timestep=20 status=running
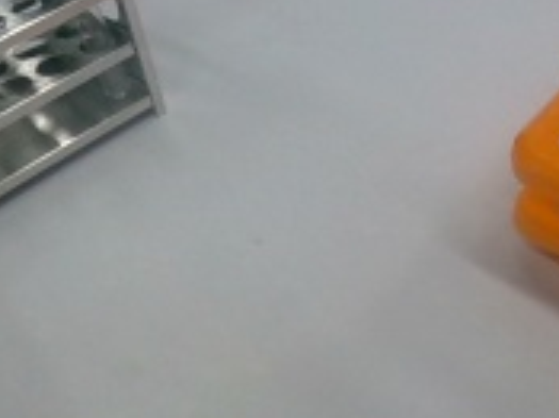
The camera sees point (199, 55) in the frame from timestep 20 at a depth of 39.2 centimeters.
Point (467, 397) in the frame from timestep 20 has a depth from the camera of 21.4 centimeters.
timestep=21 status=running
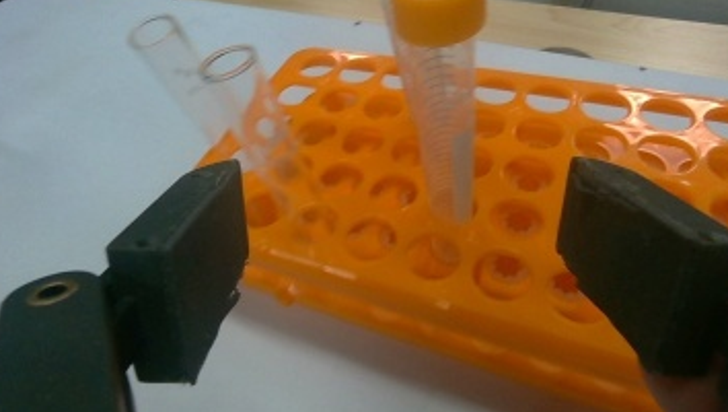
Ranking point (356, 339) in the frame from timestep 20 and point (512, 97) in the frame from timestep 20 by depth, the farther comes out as point (512, 97) in the frame from timestep 20.
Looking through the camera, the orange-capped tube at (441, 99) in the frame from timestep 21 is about 11.1 centimeters away.
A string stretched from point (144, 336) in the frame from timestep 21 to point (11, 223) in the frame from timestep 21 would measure 24.8 centimeters.
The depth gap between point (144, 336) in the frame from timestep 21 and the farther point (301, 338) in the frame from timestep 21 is 11.7 centimeters.
